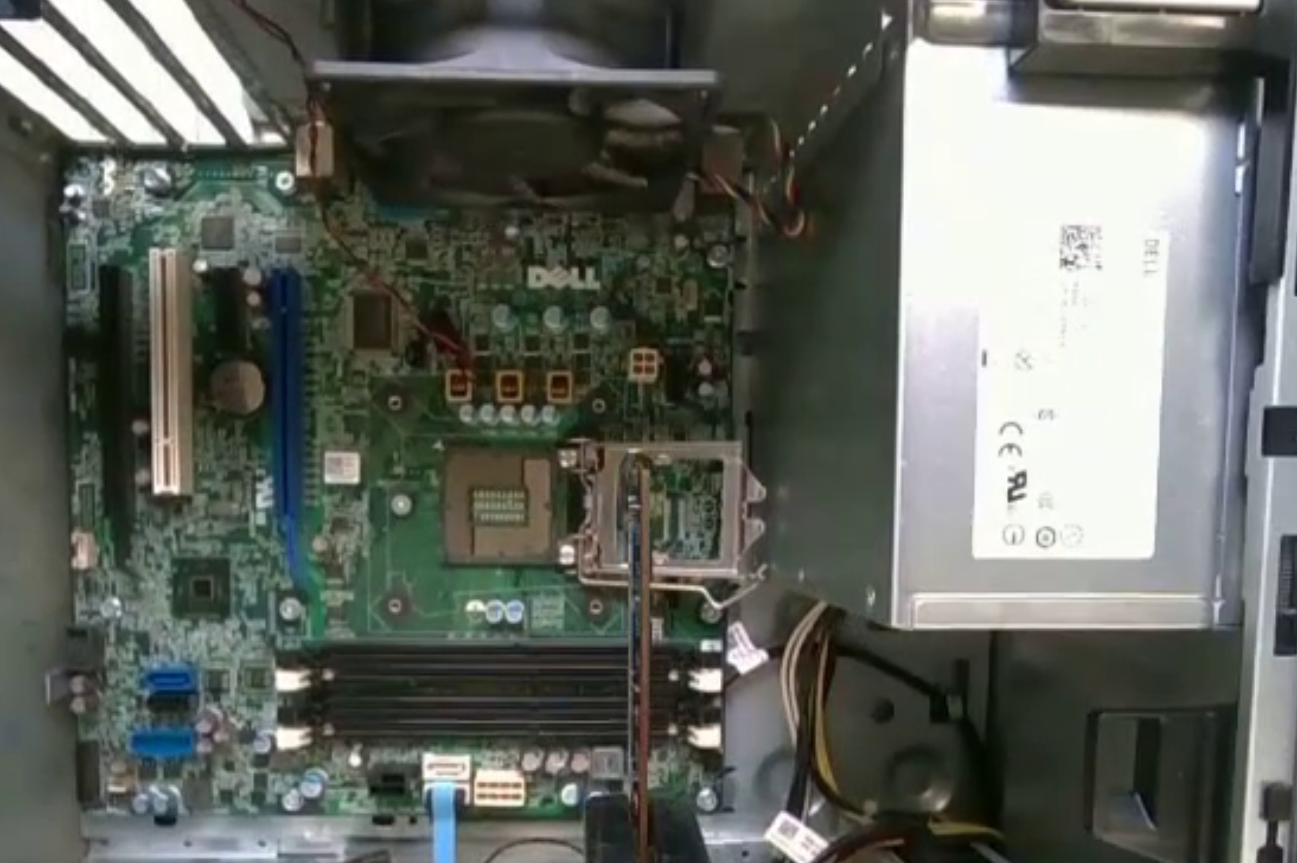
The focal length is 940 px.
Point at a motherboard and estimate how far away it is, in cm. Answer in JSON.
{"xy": [359, 418], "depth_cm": 34.3}
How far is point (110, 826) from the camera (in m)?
0.359
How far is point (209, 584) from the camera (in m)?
0.346
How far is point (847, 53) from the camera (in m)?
0.230
